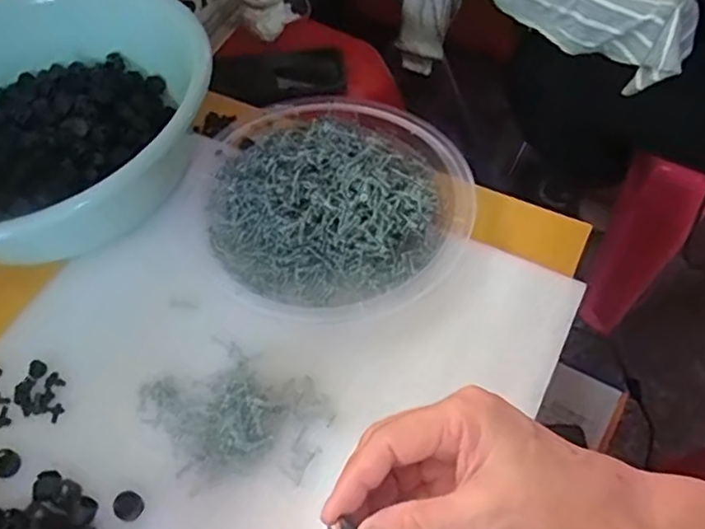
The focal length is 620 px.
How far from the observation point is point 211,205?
0.531m

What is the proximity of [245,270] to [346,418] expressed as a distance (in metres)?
0.145

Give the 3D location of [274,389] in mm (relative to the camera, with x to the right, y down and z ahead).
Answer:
(-57, 90, 445)

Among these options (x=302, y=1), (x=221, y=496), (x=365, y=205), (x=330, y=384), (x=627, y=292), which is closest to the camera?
(x=221, y=496)

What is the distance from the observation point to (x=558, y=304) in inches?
18.55

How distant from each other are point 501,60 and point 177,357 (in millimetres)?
790

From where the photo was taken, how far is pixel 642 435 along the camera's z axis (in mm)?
892

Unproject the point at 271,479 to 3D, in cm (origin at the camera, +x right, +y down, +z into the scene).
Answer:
(-5.5, 14.5, 41.2)

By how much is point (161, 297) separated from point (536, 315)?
0.291 m

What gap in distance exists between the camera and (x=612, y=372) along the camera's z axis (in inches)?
36.26

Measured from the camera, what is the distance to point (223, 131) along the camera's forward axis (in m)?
0.603

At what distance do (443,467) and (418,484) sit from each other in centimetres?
2.1

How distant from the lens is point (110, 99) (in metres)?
0.562

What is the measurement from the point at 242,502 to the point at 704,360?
84.2cm

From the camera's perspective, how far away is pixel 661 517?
10.89 inches

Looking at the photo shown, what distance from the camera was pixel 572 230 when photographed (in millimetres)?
536

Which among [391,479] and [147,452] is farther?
[147,452]

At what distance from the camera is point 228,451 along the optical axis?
0.415m

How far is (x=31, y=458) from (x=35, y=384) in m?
0.057

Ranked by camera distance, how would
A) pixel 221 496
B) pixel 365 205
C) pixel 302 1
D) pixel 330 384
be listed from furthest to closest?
pixel 302 1 > pixel 365 205 > pixel 330 384 > pixel 221 496

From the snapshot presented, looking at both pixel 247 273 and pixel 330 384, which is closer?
pixel 330 384

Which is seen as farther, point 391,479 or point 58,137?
point 58,137

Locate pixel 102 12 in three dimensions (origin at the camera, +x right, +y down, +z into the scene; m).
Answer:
(-0.240, -0.242, 0.582)
